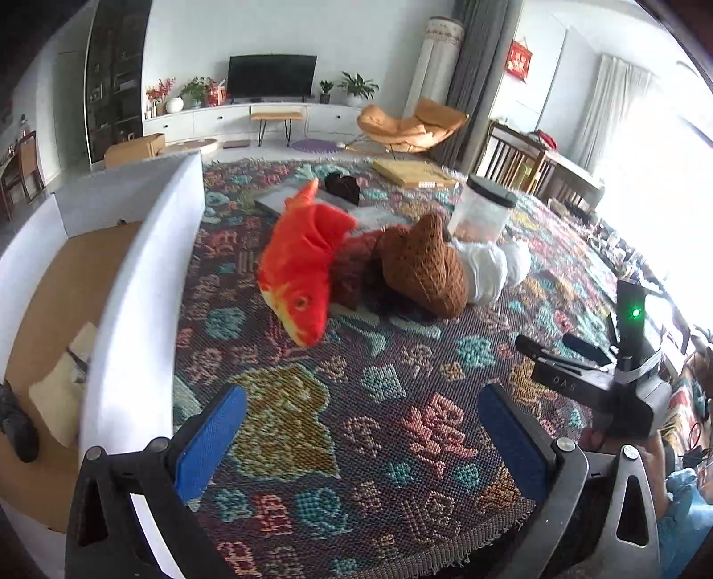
What distance is the point at (321, 127) from the camera at? No need to be exact. Answer: 230 centimetres
What distance is the white-walled cardboard box from the camera at? No need to be exact. Answer: 16 centimetres
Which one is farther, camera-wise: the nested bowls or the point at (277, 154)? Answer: I can't tell, because I don't see any nested bowls.
What's the depth to the point at (499, 325)? No need to be exact. Answer: 31 centimetres
